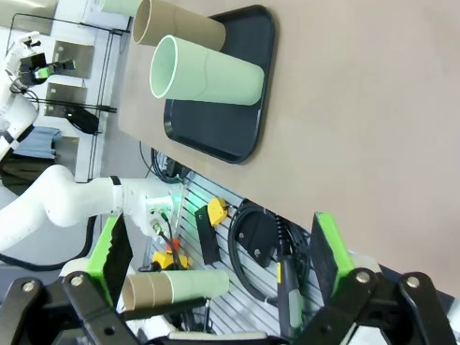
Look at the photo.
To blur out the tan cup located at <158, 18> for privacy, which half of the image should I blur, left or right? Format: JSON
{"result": "left"}
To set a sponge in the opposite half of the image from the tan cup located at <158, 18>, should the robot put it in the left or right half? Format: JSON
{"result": "right"}
